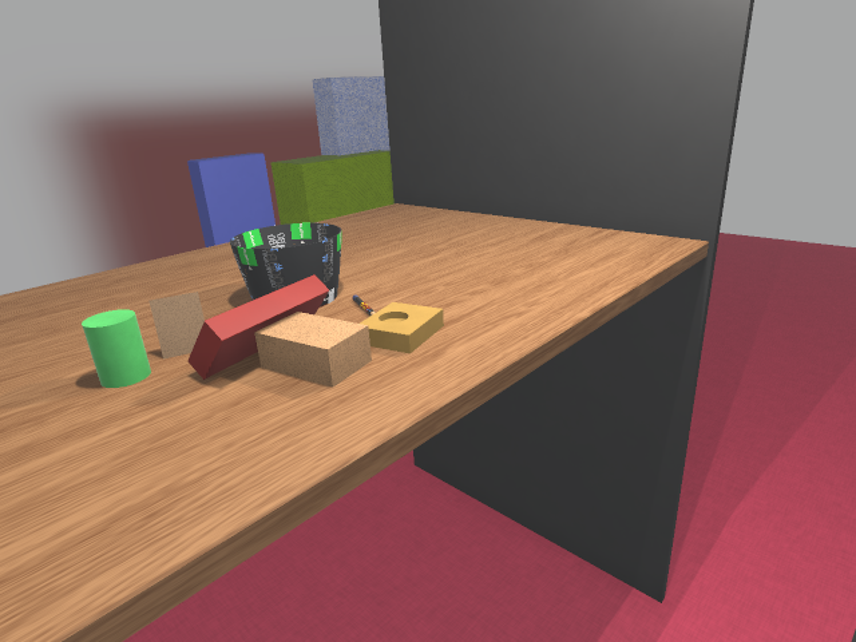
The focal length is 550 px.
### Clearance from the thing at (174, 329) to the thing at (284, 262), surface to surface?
97 millimetres

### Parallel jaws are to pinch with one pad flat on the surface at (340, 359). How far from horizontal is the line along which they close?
0°

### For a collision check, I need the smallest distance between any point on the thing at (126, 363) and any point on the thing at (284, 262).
173 millimetres

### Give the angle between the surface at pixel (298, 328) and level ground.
0°

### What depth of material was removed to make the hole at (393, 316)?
9 millimetres

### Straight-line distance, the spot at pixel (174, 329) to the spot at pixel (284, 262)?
162 millimetres

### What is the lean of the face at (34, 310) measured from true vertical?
90°

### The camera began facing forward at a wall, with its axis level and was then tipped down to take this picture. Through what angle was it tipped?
22°

